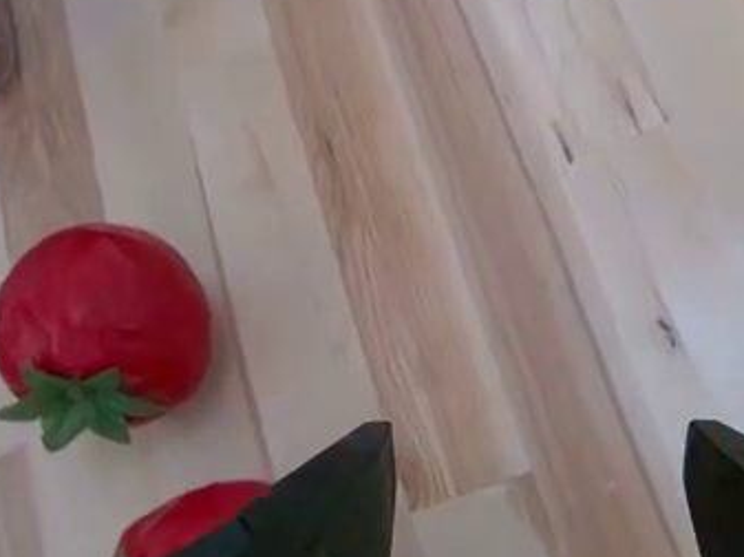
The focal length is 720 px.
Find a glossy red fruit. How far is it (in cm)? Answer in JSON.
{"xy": [160, 524], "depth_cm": 19.6}
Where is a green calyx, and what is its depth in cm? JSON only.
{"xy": [76, 405], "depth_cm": 21.9}
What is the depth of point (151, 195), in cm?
29.0
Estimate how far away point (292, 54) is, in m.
0.293
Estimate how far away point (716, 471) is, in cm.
9.3
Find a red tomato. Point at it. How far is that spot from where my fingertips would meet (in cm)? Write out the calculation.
Where the fingertips would meet: at (546, 457), depth ≈ 10.9 cm
Red tomato: at (100, 339), depth ≈ 21.1 cm
Ahead = object depth − fingertip depth = 21.1 − 10.9 = 10.2 cm
Right of the fingertips ≈ -12.2 cm
Down from the fingertips ≈ -1.7 cm
Distance = √(ahead² + right² + down²) = √(10.2² + (-12.2)² + (-1.7)²) = 16.0 cm
